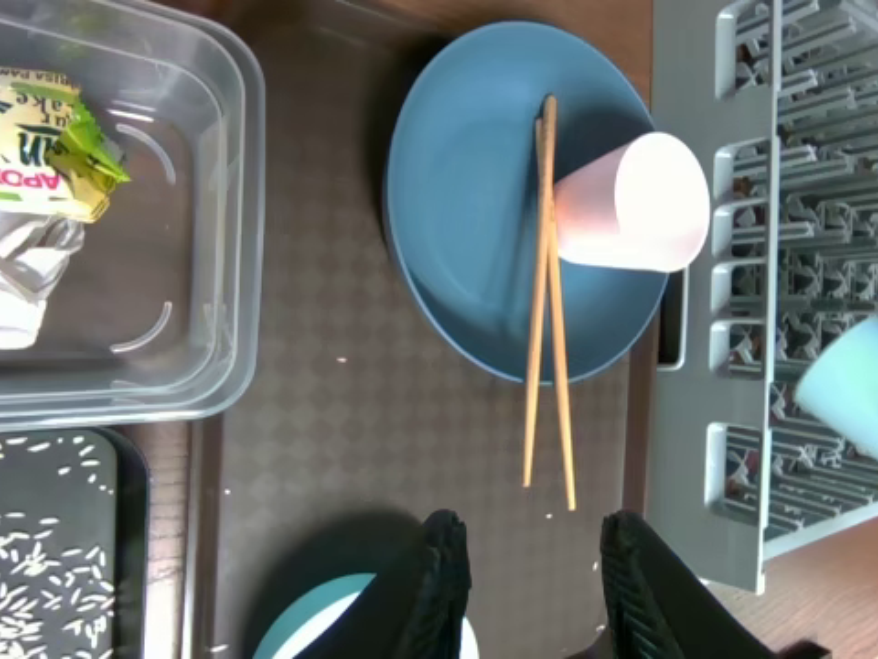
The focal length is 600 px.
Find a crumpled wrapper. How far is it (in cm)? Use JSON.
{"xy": [13, 183], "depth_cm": 20.0}
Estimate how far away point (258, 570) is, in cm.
29.6
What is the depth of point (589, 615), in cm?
42.9
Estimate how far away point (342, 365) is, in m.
0.318
